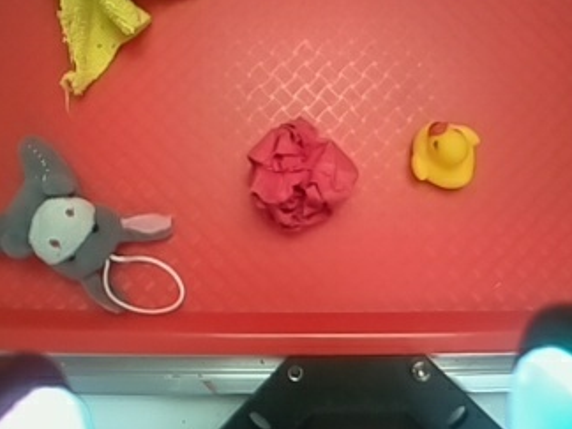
Please tell me the depth of the spot at pixel x=382, y=27 as seen from the camera.

296 mm

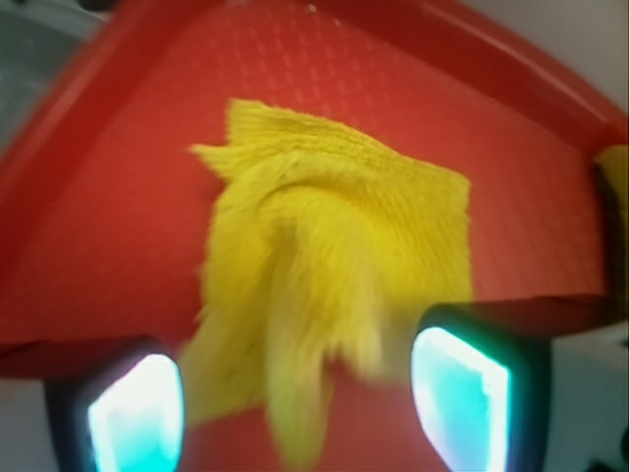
Please tell me the depth of the spot at pixel x=567, y=274 as seen from the camera.

106 mm

